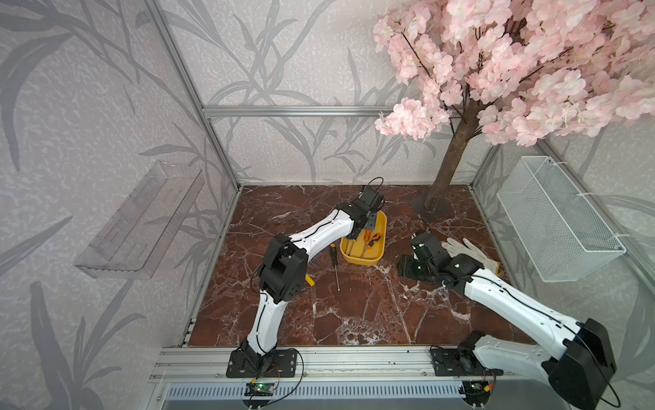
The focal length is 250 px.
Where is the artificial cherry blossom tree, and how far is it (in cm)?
(527, 73), 56.5 cm
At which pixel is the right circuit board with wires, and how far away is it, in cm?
(478, 392), 72.6 cm
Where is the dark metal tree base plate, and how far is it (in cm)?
(446, 210), 112.6 cm
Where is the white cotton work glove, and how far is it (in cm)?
(453, 248), 99.8 cm
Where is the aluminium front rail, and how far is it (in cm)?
(313, 363), 76.2 cm
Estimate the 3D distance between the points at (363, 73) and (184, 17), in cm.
56.8
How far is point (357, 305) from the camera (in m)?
0.866
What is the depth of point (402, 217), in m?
1.104
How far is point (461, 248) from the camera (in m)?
0.999
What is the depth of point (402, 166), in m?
1.205
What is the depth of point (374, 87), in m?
0.917
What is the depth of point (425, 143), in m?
1.109
